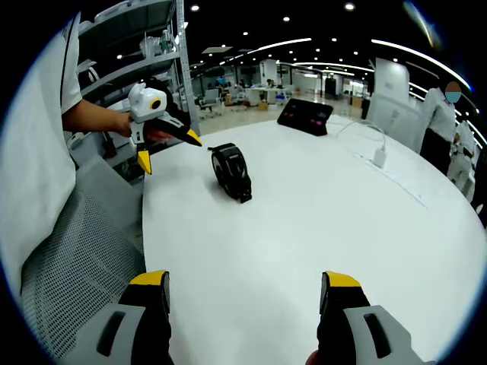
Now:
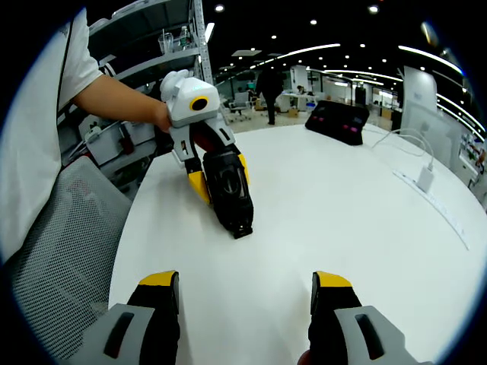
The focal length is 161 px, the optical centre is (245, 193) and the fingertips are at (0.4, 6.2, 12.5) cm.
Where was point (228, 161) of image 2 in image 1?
[234, 152]
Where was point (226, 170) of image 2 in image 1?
[234, 157]
